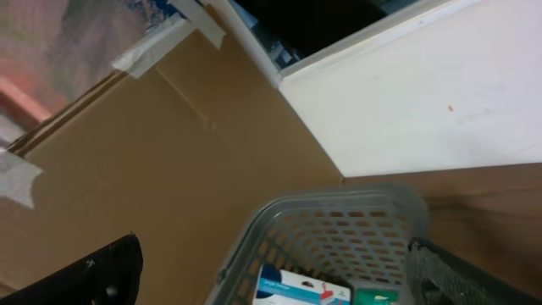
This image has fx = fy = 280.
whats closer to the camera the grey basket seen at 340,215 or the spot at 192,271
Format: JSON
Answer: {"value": "grey basket seen at 340,215"}
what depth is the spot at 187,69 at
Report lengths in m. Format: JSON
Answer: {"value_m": 0.528}
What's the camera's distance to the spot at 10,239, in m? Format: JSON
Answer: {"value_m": 0.348}
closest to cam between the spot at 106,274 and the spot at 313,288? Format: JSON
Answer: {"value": "spot at 106,274"}
